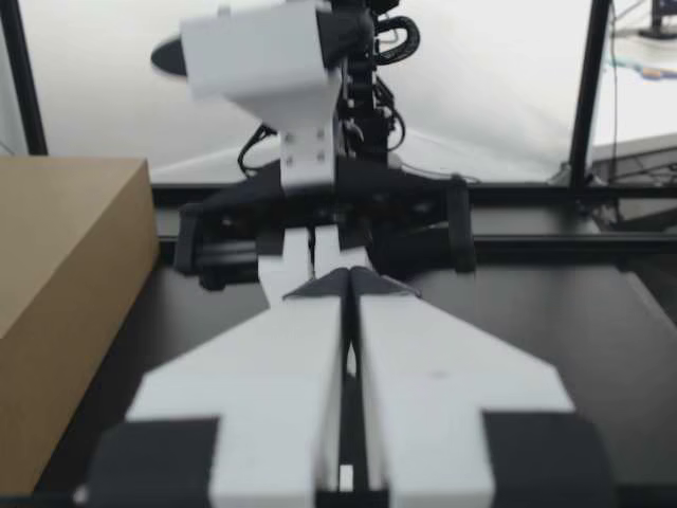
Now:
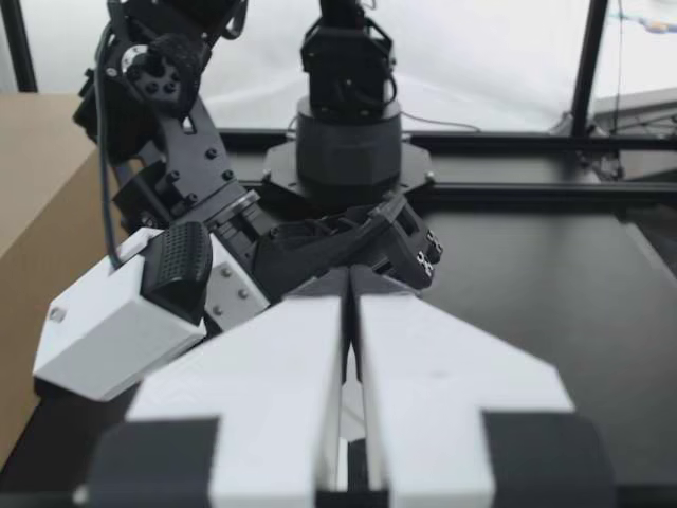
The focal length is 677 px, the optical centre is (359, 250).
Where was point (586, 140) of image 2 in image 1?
[585, 189]
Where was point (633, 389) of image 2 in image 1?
[637, 446]
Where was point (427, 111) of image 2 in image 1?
[428, 162]
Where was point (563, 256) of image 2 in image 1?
[564, 309]
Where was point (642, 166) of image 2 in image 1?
[641, 215]
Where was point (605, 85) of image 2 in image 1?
[602, 133]
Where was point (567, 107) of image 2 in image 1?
[565, 157]
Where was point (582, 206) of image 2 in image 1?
[582, 257]
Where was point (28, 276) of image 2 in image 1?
[36, 343]
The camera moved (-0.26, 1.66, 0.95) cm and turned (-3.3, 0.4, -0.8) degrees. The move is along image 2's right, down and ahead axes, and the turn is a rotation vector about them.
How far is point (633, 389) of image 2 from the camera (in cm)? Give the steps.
Match in image 1: (637, 446)
Lens distortion: small
Corrected for the turn = (637, 446) rotated by (3.3, -0.4, 0.8) degrees = (625, 408)
Disparity in y = 408 − 389 = 19 px
Pixels from centre = 408 − 250 = 158 px
Depth = (focal length × move down − pixels from centre × move ahead) ÷ disparity = (677 × 1.66 − 158 × 0.95) ÷ 19 = (1123.82 − 150.1) ÷ 19 = 973.72 ÷ 19 = 51.2 cm
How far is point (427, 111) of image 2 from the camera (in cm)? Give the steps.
Match in image 1: (428, 162)
Lens distortion: small
Corrected for the turn = (428, 162) rotated by (3.3, -0.4, 0.8) degrees = (425, 123)
Disparity in y = 123 − 111 = 12 px
Pixels from centre = 123 − 250 = -127 px
Depth = (focal length × move down − pixels from centre × move ahead) ÷ disparity = (677 × 1.66 − (-127) × 0.95) ÷ 12 = (1123.82 − (-120.65)) ÷ 12 = 1244.47 ÷ 12 = 103.7 cm
